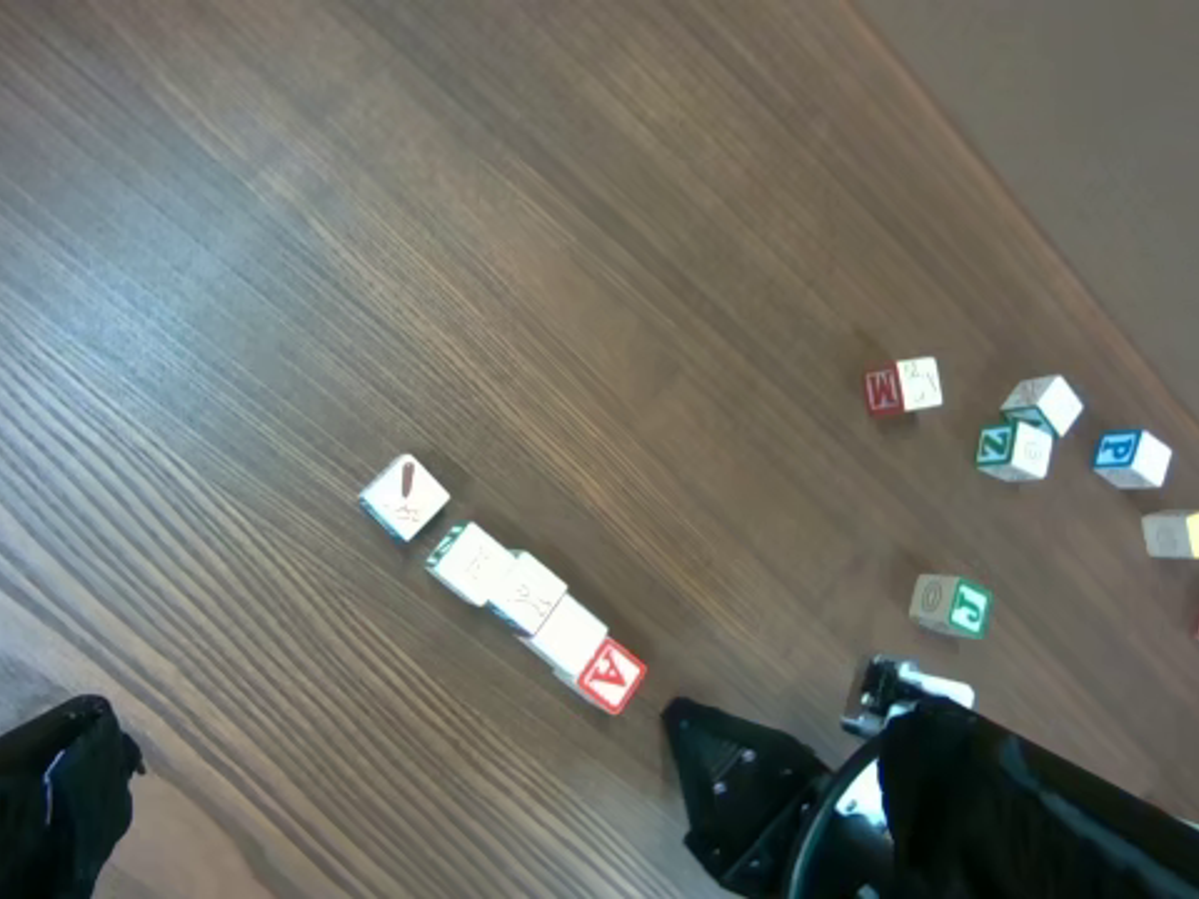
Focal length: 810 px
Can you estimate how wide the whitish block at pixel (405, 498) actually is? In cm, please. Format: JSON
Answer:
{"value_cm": 3.1}
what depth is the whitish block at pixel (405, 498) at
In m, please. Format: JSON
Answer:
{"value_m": 0.382}
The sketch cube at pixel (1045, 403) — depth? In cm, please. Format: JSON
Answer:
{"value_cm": 51.7}
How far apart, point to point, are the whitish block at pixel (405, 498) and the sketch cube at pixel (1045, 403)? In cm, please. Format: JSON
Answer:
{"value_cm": 41.7}
